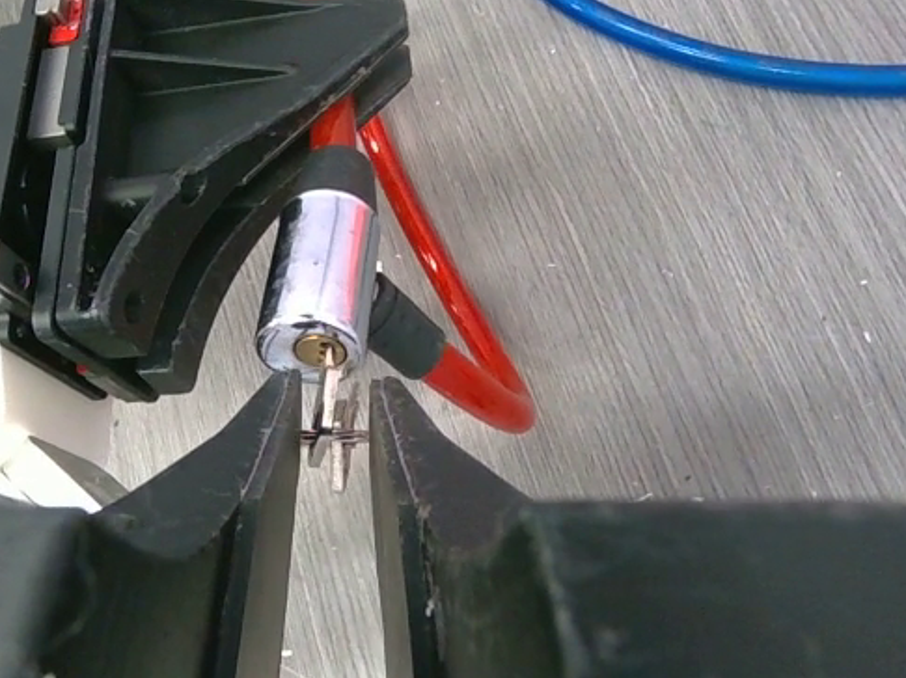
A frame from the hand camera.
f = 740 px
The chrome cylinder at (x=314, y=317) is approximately 2.3 centimetres in width.
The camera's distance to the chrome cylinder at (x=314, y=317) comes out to 15.1 centimetres.
